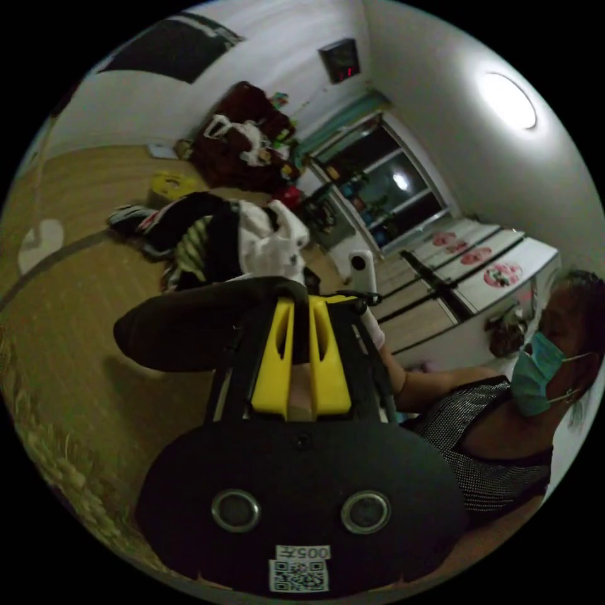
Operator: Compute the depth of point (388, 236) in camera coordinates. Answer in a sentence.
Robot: Looking through the camera, point (388, 236) is about 3.27 m away.
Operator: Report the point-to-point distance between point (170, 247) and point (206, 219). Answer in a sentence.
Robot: In the real scene, point (170, 247) and point (206, 219) are separated by 0.13 m, point to point.
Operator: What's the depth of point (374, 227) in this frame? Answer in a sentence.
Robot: The picture puts point (374, 227) at a depth of 3.24 m.
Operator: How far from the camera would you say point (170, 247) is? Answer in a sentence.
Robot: Measured from the camera, point (170, 247) is 0.38 m away.
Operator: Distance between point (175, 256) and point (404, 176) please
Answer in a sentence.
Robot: Point (404, 176) lies at a distance from point (175, 256) of about 4.18 m.
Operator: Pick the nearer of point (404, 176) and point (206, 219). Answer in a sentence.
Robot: Of point (404, 176) and point (206, 219), nearest the camera position is point (206, 219).
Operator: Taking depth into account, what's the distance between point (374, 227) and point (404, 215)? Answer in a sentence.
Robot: Point (404, 215) lies at a distance from point (374, 227) of about 0.72 m.
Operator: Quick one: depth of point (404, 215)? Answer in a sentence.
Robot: Along the camera's viewing axis, point (404, 215) is 3.03 m out.
